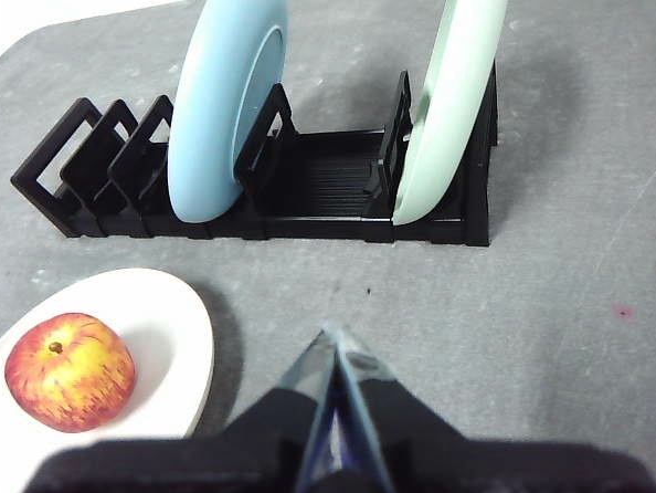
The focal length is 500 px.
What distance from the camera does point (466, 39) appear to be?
0.235 metres

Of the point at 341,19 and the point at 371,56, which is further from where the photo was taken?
the point at 341,19

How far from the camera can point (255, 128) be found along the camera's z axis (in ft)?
1.282

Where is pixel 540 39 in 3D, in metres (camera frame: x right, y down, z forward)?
(0.207, -0.202, 0.484)

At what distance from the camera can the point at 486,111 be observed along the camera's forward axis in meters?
0.322

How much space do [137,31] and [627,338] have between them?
2.584ft

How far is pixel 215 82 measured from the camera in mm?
294

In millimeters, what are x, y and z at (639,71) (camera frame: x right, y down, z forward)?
(264, -149, 419)

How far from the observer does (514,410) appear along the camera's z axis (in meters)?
0.281

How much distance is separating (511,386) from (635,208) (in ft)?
0.516

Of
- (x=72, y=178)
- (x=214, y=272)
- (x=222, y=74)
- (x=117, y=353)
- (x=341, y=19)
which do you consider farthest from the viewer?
(x=341, y=19)

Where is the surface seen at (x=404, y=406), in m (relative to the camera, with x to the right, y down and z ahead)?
(0.014, 0.029, 0.089)

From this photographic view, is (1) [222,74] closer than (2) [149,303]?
Yes

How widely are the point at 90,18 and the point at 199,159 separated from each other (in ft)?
2.485

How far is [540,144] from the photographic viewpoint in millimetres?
400

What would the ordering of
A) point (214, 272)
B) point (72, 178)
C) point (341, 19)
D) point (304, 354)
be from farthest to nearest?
point (341, 19) > point (72, 178) > point (214, 272) > point (304, 354)

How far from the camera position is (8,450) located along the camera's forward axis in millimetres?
347

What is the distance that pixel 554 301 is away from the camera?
0.314 meters

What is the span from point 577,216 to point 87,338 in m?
0.339

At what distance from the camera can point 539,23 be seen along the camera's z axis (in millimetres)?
501

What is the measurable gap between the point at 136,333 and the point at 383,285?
193 mm

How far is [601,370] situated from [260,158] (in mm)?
305

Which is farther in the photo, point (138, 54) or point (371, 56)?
point (138, 54)
